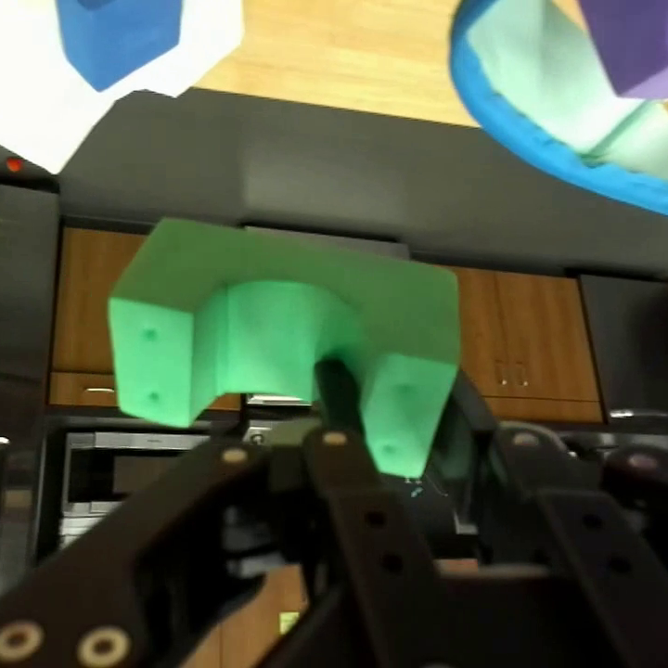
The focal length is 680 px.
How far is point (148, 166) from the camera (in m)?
2.40
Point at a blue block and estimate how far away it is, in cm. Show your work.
Position in the image: (119, 33)
Edge pixels: (63, 45), (175, 45)
Span in the image = 175 - 63 = 112 px
True span ≈ 7.7 cm
Depth = focal length * true span / span in the image = 680 * 7.7 / 112 = 46.8 cm
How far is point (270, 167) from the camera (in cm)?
240.8
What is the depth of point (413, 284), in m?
0.16
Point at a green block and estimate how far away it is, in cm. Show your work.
Position in the image: (238, 304)
Edge pixels: (109, 303), (453, 379)
Span in the image = sqrt((453 - 109)^2 + (379 - 303)^2) = 352 px
True span ≈ 7.6 cm
Depth = focal length * true span / span in the image = 680 * 7.6 / 352 = 14.7 cm
